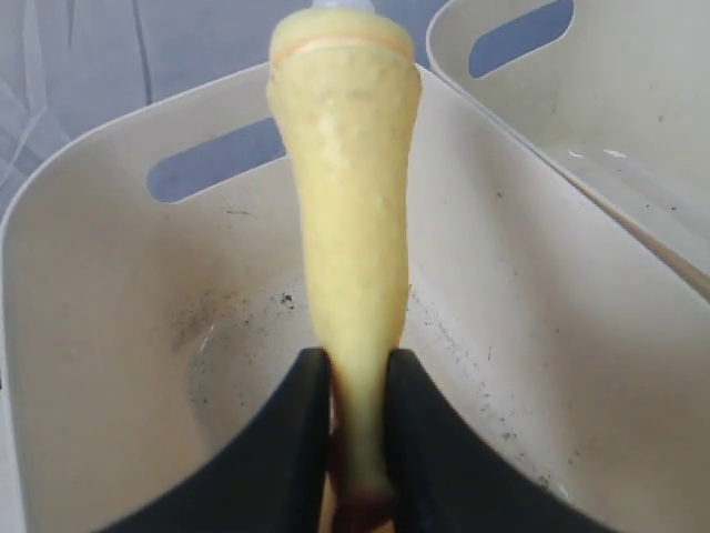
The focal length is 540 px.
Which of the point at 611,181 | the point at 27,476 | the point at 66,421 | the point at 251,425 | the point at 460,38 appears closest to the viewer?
the point at 251,425

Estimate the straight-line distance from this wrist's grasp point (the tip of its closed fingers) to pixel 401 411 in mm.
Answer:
29

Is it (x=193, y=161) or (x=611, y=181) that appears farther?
(x=611, y=181)

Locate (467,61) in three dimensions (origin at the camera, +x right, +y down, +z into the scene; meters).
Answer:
(0.062, -0.098, 0.299)

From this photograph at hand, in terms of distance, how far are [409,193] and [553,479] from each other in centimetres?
15.2

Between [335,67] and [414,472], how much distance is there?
0.255 feet

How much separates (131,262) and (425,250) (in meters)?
0.150

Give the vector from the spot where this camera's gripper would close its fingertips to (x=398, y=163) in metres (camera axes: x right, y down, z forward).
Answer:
(0.008, -0.049, 0.000)

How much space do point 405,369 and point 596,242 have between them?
0.336 ft

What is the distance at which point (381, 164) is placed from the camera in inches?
4.55

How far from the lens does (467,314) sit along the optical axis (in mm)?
290

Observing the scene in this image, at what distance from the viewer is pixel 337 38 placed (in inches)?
4.46

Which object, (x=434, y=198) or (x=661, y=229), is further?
(x=661, y=229)

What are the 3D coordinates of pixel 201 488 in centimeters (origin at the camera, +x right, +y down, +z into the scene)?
(-1.9, 3.0, 6.8)

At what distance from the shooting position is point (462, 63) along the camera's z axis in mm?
295

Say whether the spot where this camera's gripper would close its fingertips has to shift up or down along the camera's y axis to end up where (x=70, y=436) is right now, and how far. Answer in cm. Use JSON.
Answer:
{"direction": "down", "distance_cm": 2.6}

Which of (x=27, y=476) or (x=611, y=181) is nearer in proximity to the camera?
(x=27, y=476)

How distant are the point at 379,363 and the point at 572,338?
121 millimetres

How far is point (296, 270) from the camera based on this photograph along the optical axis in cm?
34.6

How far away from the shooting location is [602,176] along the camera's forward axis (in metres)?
0.380

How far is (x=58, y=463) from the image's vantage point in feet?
0.501

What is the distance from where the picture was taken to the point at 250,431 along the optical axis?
8.3 cm

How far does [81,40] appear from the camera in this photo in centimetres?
35.8

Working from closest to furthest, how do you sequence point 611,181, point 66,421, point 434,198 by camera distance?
point 66,421, point 434,198, point 611,181

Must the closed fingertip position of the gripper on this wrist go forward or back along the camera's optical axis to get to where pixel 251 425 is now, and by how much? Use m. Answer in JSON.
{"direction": "back", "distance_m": 0.035}

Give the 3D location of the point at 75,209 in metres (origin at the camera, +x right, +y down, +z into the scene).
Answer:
(-0.116, -0.014, 0.231)

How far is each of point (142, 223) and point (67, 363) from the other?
9.1 cm
